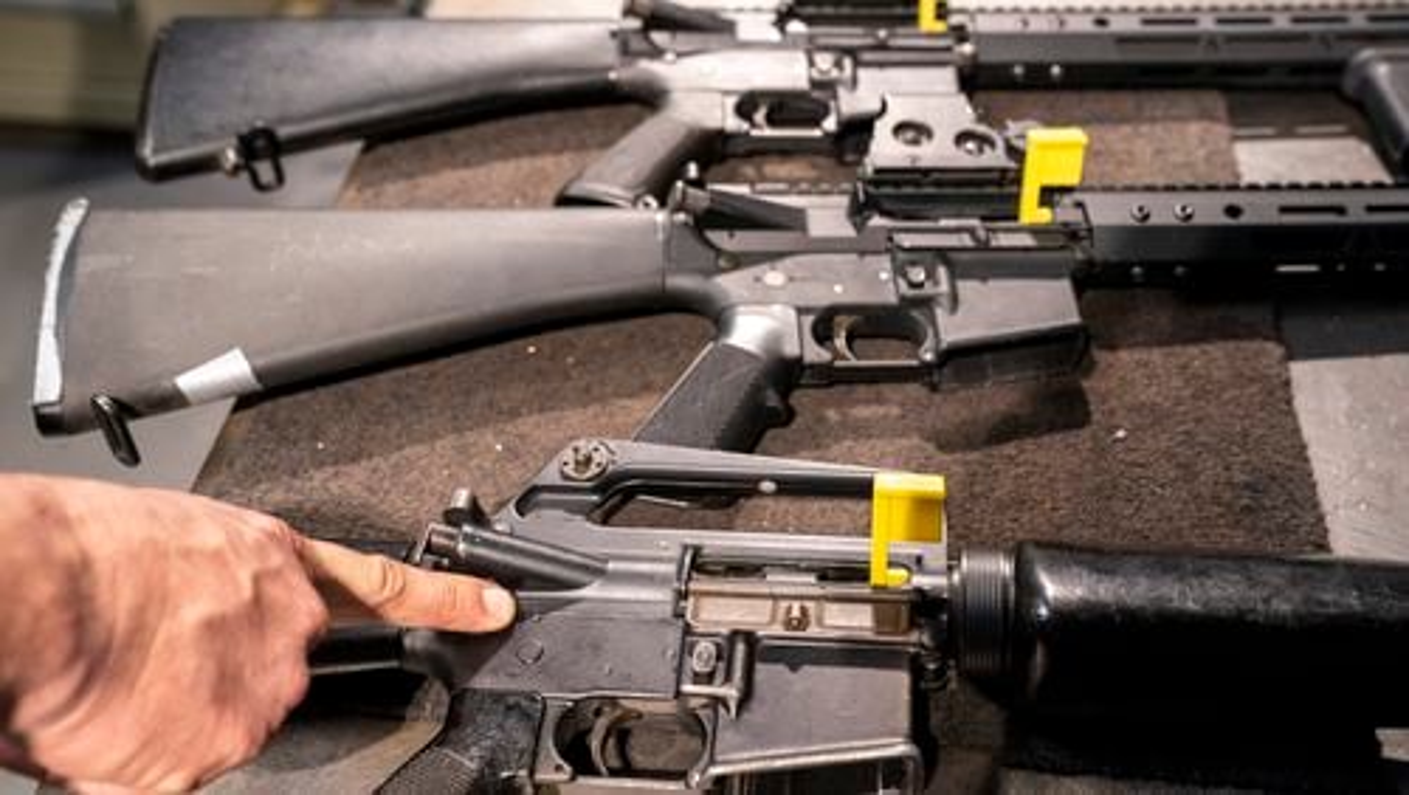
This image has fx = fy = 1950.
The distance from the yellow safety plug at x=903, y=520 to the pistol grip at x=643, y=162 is 12 inches.
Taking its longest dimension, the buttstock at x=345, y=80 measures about 10 inches.
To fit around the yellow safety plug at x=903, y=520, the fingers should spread 1 inch.
